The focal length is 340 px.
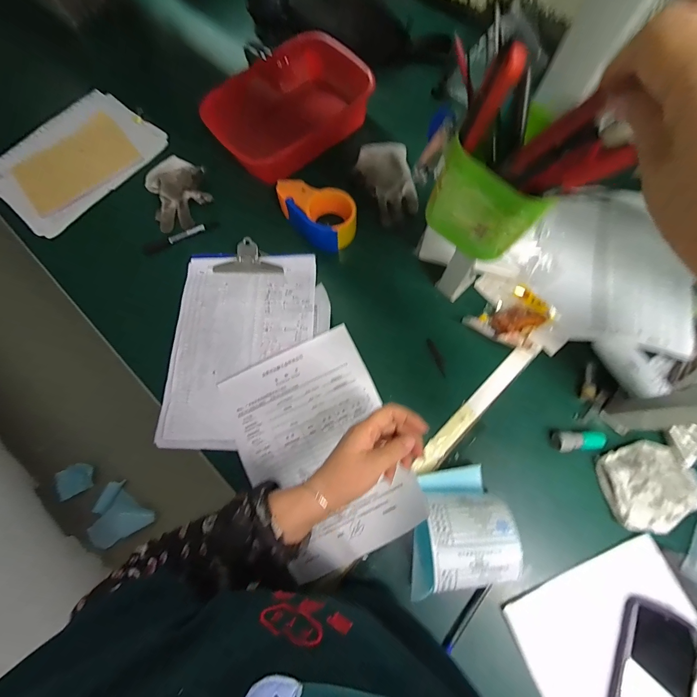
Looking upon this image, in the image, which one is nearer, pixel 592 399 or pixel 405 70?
pixel 592 399

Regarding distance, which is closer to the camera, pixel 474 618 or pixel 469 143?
pixel 469 143

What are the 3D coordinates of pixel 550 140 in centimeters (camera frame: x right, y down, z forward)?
(11.6, -11.9, 19.7)

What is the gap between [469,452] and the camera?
49.0cm

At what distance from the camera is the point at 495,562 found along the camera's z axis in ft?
1.292

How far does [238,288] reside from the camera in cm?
57.3

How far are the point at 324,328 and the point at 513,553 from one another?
375 millimetres

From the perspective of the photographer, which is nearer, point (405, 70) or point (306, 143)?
point (306, 143)

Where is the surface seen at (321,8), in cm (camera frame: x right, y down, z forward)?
(-5.6, -70.6, 71.1)

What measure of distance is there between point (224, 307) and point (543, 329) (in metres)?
0.505

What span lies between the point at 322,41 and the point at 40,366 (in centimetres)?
171.8

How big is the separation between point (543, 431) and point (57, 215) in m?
0.932

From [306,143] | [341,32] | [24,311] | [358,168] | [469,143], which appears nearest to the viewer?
[469,143]

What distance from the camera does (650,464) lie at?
45.6 cm

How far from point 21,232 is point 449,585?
3.002 feet

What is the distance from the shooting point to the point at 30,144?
737mm

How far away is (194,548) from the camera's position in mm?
312

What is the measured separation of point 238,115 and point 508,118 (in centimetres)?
56.9

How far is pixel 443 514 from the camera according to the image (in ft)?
1.356

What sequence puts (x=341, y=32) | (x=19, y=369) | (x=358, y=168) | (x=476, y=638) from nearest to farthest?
1. (x=476, y=638)
2. (x=358, y=168)
3. (x=341, y=32)
4. (x=19, y=369)

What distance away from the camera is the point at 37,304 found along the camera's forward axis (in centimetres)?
134.7

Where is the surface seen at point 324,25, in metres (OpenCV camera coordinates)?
(-0.049, -0.662, 0.701)

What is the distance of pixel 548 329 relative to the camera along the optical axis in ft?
1.710
